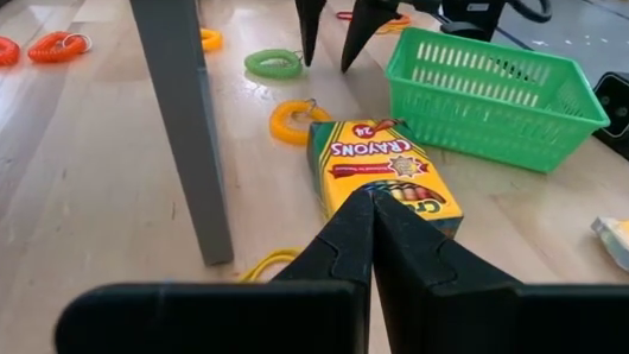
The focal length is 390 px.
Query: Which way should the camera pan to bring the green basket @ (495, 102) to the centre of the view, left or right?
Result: Right
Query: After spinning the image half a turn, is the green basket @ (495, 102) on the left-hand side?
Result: Yes
